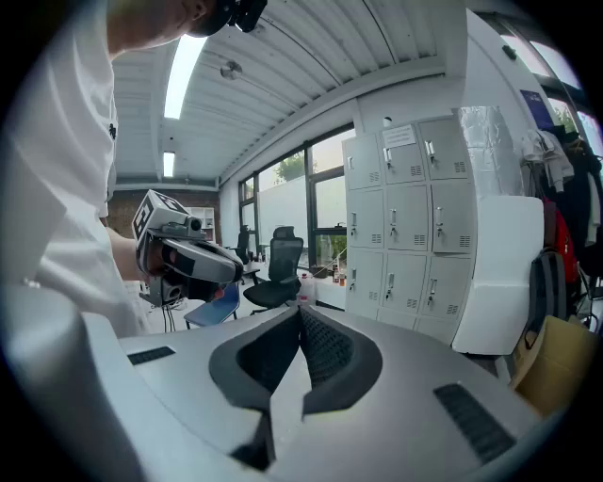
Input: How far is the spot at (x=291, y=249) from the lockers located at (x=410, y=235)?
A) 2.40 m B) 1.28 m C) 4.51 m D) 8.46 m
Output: B
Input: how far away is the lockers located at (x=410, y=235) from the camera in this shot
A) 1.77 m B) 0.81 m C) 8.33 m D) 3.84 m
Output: B
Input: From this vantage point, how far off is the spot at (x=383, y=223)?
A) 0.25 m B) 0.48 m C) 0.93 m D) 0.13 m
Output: C
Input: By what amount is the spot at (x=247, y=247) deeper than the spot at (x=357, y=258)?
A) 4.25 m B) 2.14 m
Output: B
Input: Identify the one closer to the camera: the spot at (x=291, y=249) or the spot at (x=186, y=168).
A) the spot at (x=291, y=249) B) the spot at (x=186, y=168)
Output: A
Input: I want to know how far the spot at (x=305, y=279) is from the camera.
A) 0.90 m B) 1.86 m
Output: B
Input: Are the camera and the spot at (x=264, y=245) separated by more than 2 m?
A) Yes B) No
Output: A
